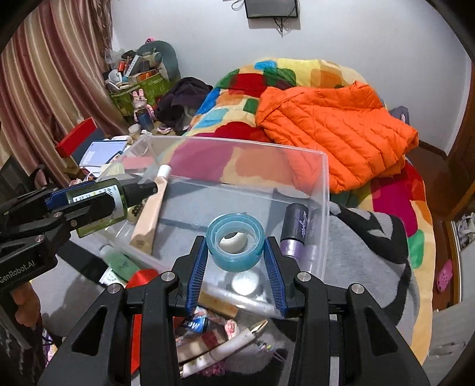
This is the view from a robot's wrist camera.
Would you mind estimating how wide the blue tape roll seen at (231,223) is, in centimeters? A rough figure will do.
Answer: 4 centimeters, roughly.
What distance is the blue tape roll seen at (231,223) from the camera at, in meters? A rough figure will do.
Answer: Looks like 0.13 meters.
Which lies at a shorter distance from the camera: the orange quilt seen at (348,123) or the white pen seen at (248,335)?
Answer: The white pen is the nearer one.
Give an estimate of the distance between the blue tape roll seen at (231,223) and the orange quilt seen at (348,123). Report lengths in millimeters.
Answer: That's roughly 406 millimeters.
